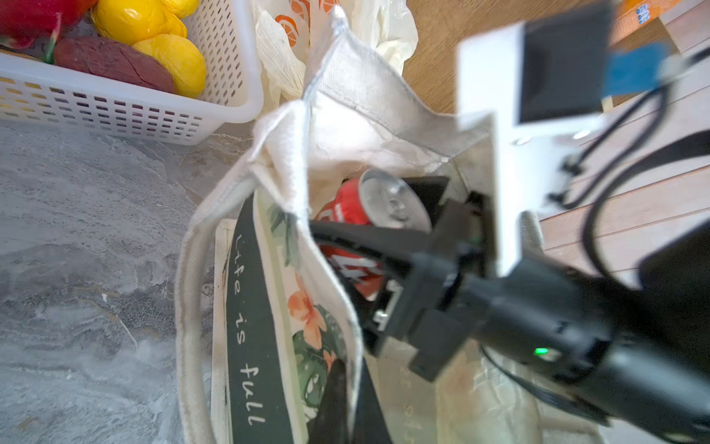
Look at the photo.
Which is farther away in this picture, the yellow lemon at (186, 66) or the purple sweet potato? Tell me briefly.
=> I'd go with the yellow lemon.
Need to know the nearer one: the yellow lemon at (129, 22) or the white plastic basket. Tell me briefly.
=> The yellow lemon is the nearer one.
